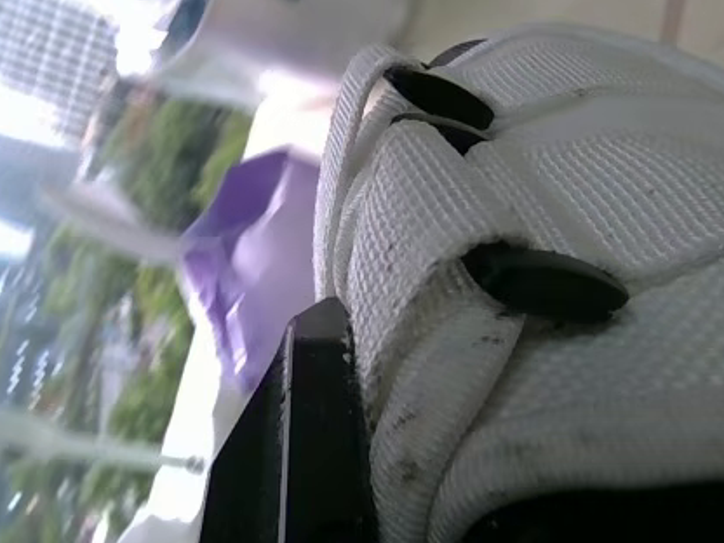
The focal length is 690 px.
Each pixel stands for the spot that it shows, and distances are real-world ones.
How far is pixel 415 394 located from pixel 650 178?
0.039 metres

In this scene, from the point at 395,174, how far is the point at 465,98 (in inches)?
1.10

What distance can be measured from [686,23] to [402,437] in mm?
205

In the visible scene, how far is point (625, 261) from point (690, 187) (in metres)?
0.016

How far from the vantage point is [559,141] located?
9.0 cm

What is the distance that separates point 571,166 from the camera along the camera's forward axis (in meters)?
0.082

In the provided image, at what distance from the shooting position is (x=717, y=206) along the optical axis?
0.074 metres

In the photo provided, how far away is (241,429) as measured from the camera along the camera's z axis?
72 millimetres

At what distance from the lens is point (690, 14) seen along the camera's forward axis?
8.53 inches

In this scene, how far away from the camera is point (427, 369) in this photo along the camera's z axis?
6.2cm

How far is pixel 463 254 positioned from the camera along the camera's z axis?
0.208 feet

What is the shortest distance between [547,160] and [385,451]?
4.2 cm

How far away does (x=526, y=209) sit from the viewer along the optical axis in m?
0.072

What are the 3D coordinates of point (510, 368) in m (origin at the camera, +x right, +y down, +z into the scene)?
(0.014, 0.009, 0.064)

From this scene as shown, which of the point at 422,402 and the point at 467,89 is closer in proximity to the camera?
the point at 422,402

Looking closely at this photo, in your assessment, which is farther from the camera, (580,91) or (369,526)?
(580,91)

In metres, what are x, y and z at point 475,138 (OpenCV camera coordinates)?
(0.015, -0.017, 0.091)

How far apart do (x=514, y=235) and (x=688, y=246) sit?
0.064 ft

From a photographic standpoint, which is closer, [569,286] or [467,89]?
[569,286]

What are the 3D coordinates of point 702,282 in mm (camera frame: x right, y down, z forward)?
(32, 1, 67)

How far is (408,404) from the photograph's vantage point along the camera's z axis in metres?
0.061
